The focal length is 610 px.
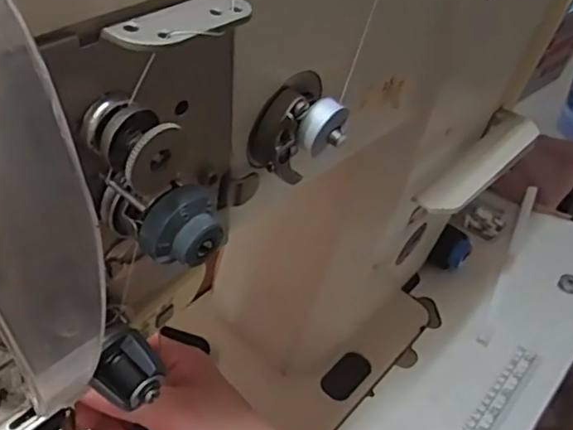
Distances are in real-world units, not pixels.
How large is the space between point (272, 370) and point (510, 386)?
0.217 m

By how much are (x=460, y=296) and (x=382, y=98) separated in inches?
15.35

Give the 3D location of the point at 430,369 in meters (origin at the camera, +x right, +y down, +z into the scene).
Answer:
(0.132, 0.143, 0.554)

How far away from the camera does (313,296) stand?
48.5 cm

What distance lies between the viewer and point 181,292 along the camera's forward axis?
0.246m

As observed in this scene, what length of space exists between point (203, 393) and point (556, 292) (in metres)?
0.463

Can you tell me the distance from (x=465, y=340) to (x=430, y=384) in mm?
71

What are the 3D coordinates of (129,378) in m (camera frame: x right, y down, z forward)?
(-0.049, 0.052, 0.190)

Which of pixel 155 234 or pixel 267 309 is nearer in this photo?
pixel 155 234

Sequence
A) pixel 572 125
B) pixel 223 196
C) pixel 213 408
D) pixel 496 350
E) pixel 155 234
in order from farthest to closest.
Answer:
1. pixel 572 125
2. pixel 496 350
3. pixel 213 408
4. pixel 223 196
5. pixel 155 234

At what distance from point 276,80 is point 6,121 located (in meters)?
0.131

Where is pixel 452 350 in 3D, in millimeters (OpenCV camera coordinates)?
(158, 129, 574)

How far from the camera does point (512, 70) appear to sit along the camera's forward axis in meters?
0.444

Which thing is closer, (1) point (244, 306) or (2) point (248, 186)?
(2) point (248, 186)

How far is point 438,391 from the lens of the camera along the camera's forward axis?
1.748 feet

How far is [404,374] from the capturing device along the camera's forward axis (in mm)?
553

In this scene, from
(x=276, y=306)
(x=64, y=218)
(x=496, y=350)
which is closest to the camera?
(x=64, y=218)

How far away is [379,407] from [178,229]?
17.09 inches

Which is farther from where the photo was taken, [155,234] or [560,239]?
[560,239]

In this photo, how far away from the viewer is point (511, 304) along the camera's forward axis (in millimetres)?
621

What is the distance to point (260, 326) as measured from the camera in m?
0.534

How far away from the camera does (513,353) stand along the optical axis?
579 mm

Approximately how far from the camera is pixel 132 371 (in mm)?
191
